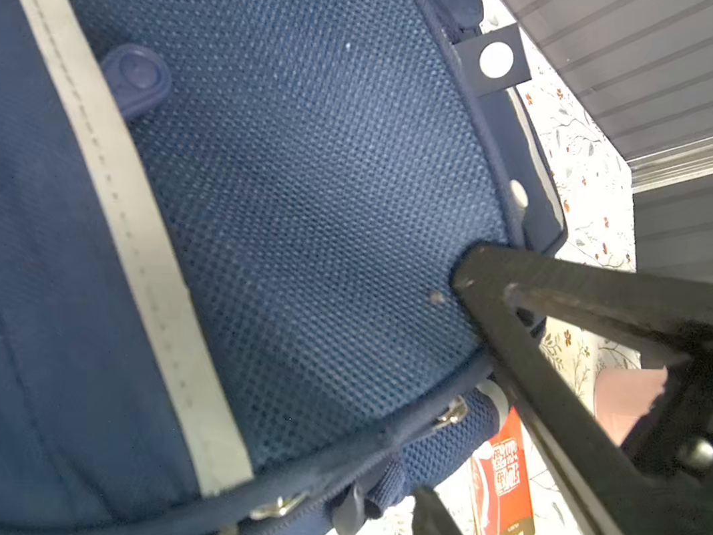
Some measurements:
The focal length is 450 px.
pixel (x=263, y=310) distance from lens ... 9 cm.
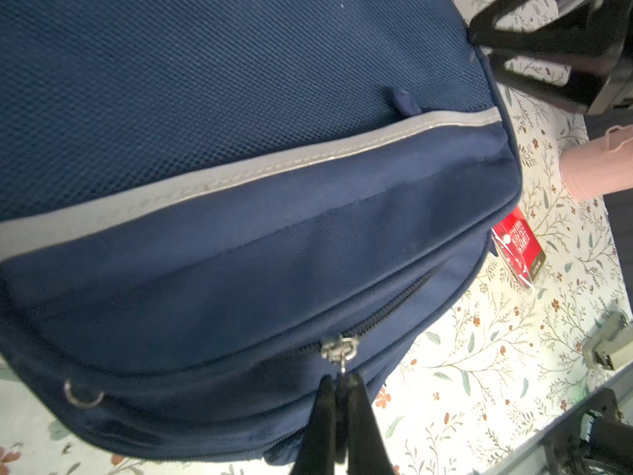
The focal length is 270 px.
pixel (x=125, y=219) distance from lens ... 7 cm.
